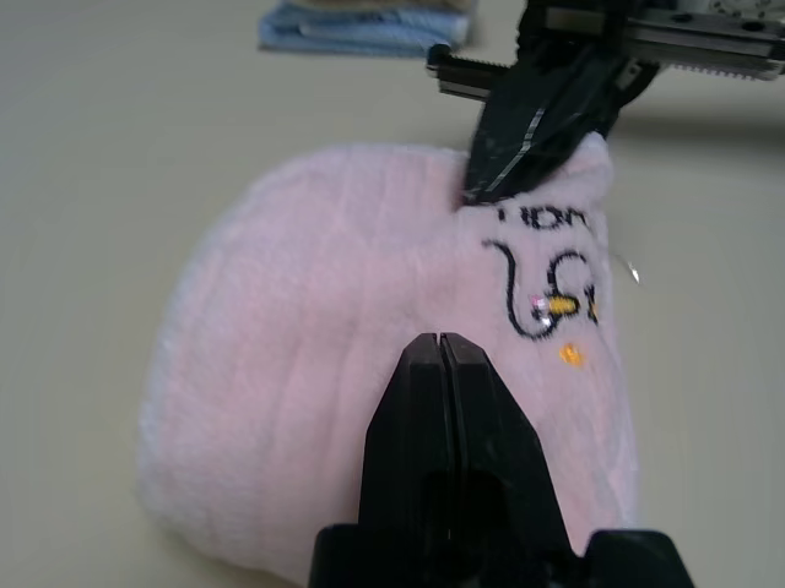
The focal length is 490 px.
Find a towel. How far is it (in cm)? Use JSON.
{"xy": [361, 27], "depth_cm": 39.3}
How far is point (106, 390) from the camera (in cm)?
18.6
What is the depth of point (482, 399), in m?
0.090
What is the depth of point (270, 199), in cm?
14.0
